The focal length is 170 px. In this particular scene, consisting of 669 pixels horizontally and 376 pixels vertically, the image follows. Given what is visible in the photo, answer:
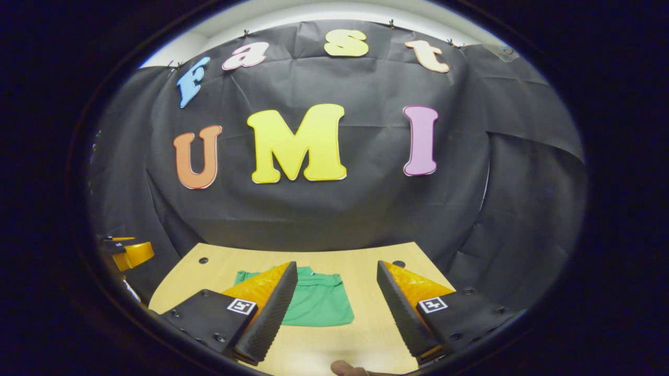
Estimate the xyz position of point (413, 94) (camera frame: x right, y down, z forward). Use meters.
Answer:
(0.334, -0.471, 0.543)

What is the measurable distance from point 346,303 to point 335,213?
1.200 feet

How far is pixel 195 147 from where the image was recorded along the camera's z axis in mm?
535

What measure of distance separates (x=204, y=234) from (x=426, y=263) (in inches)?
40.44

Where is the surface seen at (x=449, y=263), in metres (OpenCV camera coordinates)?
(0.698, 0.491, 0.759)

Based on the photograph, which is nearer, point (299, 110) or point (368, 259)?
point (299, 110)

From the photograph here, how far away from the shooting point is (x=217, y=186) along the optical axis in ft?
1.908

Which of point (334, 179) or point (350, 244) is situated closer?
point (334, 179)

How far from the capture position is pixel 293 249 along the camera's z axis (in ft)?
2.245

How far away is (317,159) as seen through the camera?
1.900ft

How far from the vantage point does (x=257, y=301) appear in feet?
0.233

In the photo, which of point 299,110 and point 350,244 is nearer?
point 299,110

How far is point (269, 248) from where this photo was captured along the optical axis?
676mm

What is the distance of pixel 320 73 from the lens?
53.2 cm

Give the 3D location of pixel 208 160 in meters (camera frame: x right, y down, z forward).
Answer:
(-0.539, -0.157, 0.557)

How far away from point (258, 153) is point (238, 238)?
1.451ft

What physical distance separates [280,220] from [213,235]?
39.3cm

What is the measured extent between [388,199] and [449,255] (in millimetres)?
598

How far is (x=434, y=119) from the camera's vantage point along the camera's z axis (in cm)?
53.5

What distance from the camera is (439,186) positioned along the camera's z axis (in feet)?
2.012

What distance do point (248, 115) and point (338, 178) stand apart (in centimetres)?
46.7
